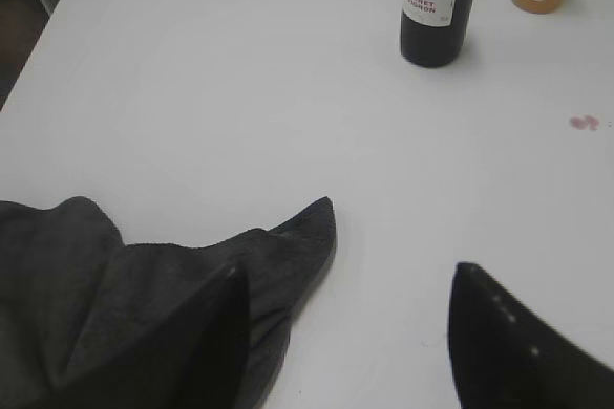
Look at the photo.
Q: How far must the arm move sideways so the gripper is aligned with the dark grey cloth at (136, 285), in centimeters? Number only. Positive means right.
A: -11.9
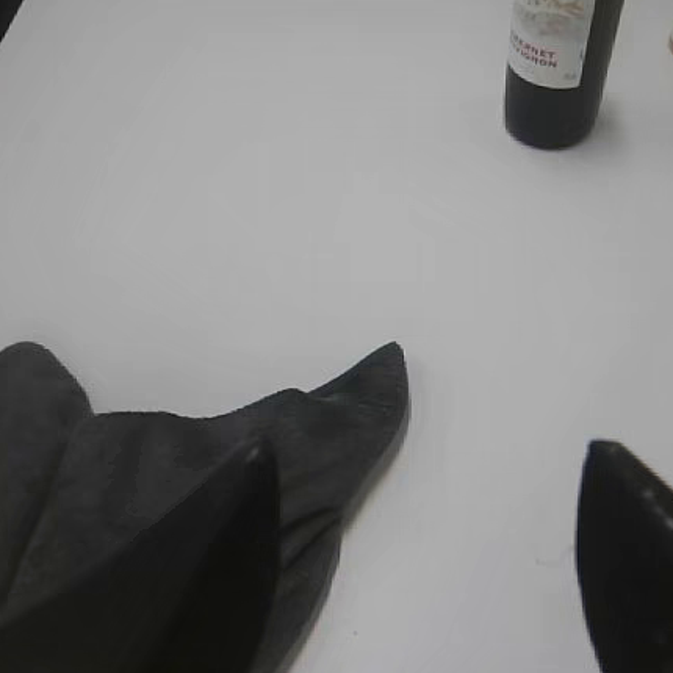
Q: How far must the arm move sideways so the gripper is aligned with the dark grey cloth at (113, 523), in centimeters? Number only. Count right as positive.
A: -11.7
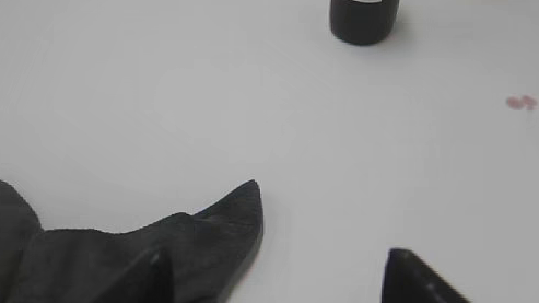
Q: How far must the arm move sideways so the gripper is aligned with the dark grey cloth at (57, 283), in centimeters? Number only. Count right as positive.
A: -11.8
